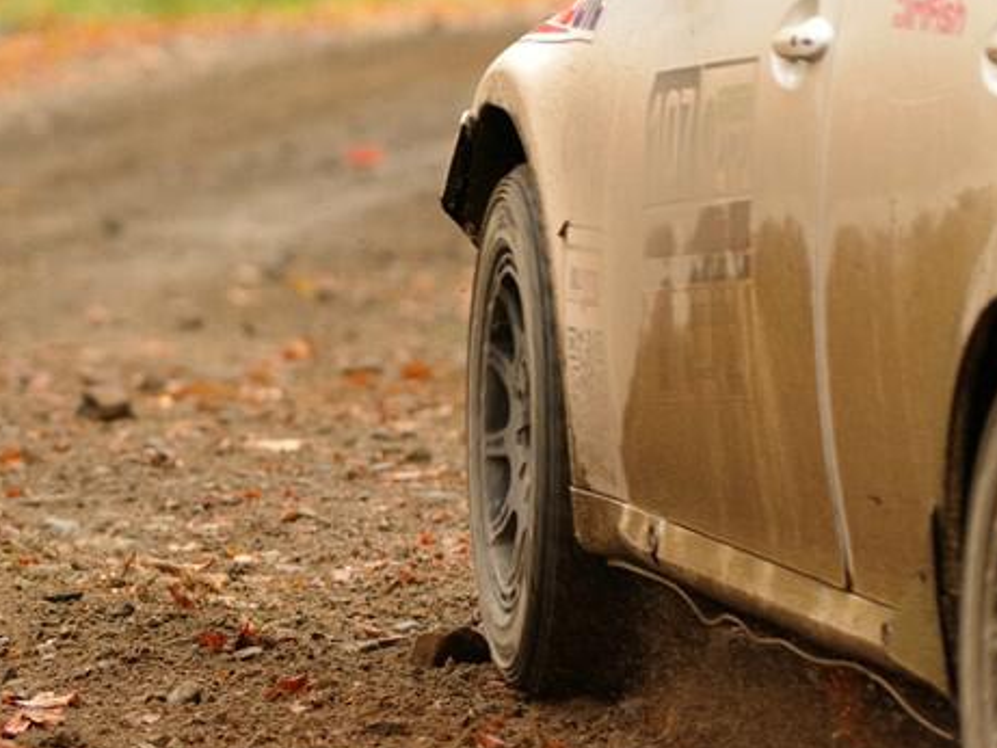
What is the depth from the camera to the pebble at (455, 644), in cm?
1354.7
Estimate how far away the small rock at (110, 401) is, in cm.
2178.1
